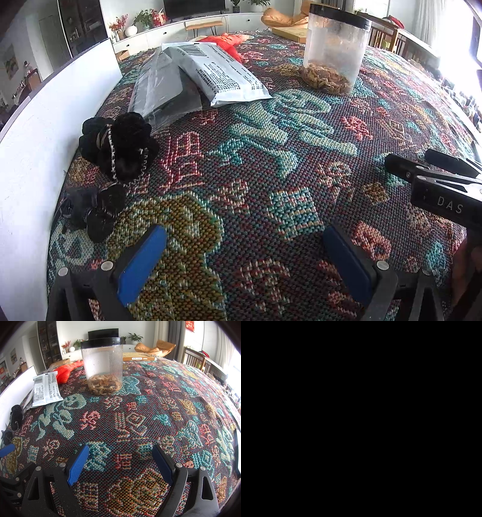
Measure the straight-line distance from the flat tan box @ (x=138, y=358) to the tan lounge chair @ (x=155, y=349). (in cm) Around 154.9 centimeters.
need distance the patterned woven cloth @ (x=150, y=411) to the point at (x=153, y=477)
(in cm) Around 11.3 centimeters.
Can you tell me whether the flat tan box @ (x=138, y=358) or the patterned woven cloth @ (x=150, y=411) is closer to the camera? The patterned woven cloth.
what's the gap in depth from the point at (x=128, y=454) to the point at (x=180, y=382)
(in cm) Around 13.6 centimeters.
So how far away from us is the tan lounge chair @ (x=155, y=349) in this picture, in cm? Around 130.7 centimeters.
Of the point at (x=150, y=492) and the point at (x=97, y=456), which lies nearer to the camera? The point at (x=150, y=492).
